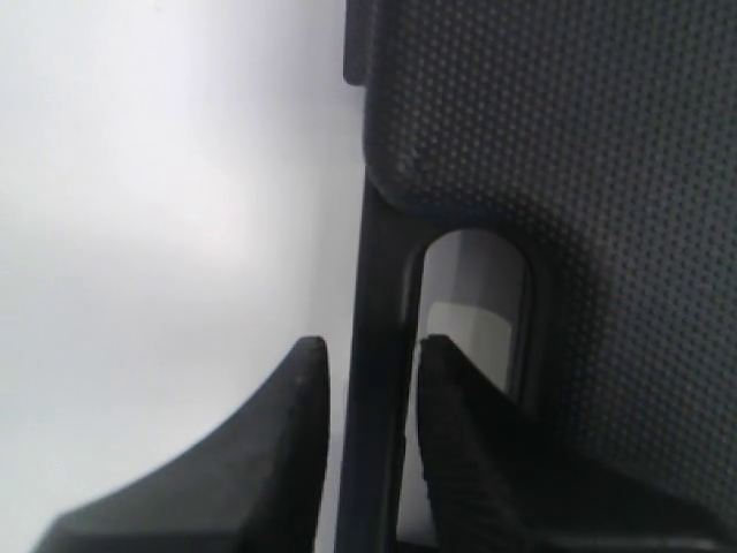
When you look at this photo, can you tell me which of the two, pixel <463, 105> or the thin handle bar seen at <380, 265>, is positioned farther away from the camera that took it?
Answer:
thin handle bar seen at <380, 265>
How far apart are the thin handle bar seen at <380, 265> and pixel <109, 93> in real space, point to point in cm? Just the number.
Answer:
10.8
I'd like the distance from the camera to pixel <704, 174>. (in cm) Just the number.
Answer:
9.3
